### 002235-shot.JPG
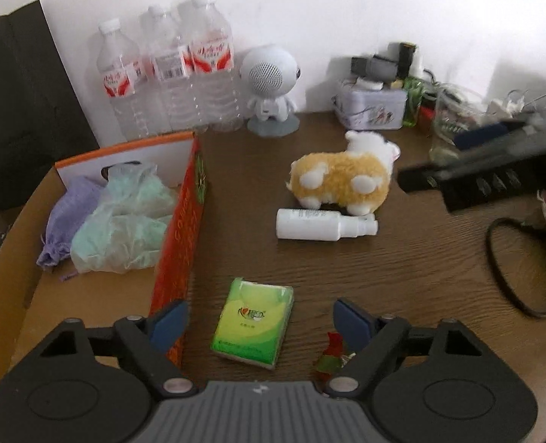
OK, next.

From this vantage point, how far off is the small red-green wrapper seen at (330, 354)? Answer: The depth is 0.173 m.
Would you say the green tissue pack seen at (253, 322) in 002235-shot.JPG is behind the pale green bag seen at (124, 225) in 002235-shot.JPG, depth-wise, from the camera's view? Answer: No.
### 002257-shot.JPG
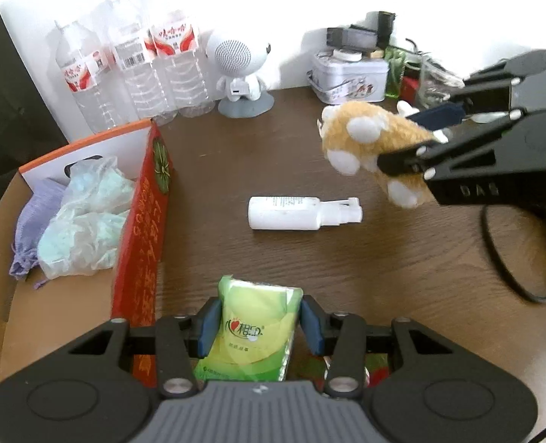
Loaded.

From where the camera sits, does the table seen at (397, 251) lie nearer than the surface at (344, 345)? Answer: No.
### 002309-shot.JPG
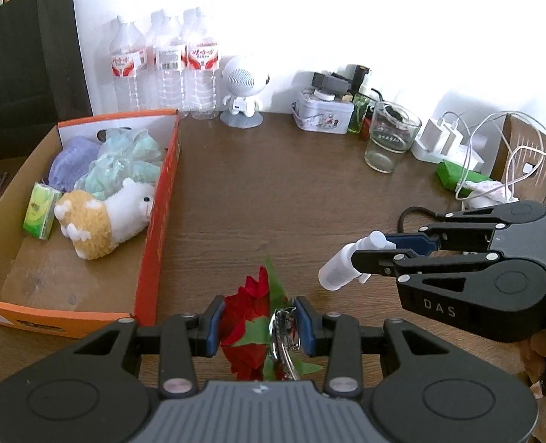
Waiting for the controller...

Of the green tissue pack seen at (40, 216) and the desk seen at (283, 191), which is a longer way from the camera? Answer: That's the desk.
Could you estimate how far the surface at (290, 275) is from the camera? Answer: Maybe 0.311 m.
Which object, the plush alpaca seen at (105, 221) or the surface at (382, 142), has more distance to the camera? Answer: The surface at (382, 142) is deeper.
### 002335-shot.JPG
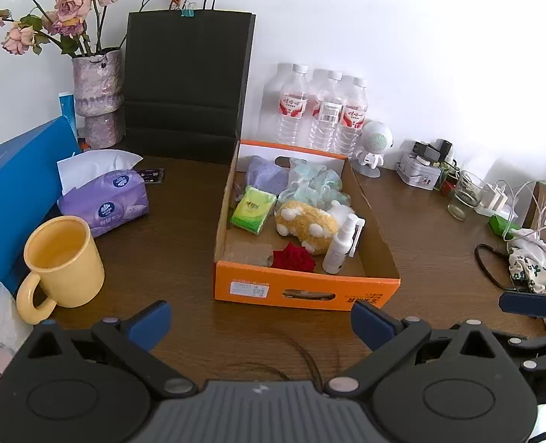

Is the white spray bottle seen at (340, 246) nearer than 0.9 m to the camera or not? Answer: Yes.
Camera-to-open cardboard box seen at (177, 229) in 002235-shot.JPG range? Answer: Somewhere near 0.219 m.
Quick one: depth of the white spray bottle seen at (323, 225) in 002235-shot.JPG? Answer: 0.264 m from the camera.
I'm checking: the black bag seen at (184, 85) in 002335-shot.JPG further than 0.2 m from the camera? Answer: Yes.
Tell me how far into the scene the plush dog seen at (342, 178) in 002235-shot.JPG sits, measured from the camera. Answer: 0.271 m, roughly.
